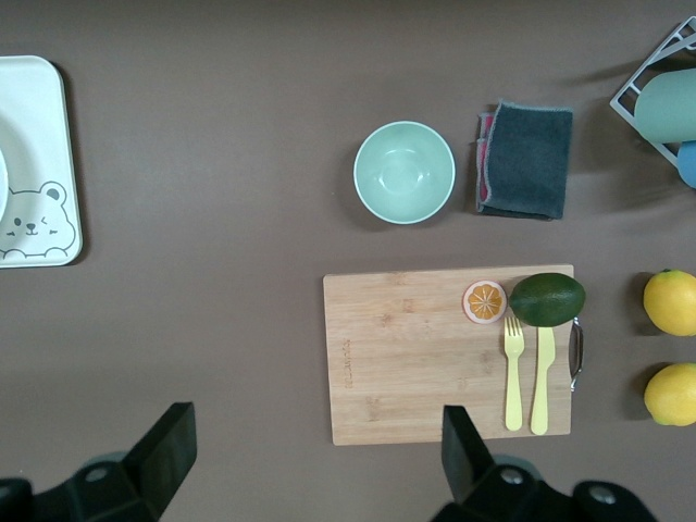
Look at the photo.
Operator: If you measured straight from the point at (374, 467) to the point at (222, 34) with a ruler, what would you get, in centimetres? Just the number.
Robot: 62.1
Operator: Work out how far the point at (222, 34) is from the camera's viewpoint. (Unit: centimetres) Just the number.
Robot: 53.5
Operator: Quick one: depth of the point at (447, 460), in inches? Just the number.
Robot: 5.5
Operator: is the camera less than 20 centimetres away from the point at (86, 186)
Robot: No.
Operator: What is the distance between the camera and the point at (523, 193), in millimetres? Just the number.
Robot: 526
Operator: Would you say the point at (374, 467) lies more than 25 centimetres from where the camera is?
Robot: Yes.
